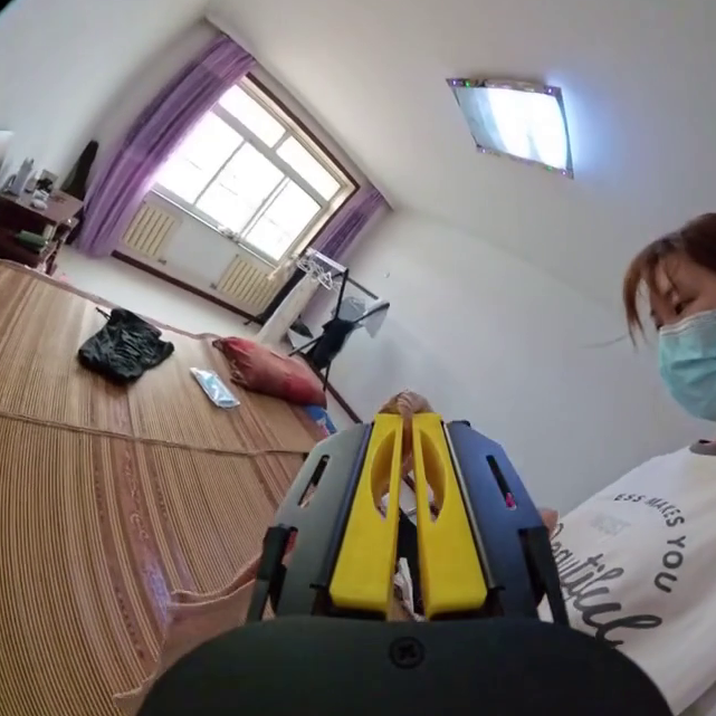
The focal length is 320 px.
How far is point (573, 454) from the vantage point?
9.776 feet

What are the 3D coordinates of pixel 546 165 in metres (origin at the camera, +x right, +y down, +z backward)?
(1.533, -1.755, -2.176)

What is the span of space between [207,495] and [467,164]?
152.79 inches

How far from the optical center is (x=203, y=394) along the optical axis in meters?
1.699

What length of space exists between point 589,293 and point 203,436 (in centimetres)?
437.6

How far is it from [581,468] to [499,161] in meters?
3.512

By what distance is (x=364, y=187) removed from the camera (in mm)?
5635

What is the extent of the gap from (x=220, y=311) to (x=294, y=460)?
14.567 ft

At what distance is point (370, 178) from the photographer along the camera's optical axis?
5323mm

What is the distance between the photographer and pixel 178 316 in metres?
4.031

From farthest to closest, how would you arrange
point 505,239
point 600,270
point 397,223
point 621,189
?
point 397,223, point 505,239, point 600,270, point 621,189

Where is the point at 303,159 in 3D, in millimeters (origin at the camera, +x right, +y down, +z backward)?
(-1026, -3456, -4974)

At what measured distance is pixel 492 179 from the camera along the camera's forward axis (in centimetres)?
306.7

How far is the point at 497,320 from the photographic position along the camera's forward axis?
408.4cm

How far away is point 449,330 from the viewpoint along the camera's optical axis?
14.827ft

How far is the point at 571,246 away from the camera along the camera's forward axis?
2948 mm

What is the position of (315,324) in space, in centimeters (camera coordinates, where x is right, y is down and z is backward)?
(-73.8, -59.0, -547.0)

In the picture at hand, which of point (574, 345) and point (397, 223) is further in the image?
point (397, 223)

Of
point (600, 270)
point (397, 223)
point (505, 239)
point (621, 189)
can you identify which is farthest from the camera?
point (397, 223)

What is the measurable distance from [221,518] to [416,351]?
159.28 inches

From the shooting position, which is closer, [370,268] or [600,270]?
[600,270]

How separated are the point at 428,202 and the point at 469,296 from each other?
67.36 inches

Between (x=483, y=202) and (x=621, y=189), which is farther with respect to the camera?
(x=483, y=202)
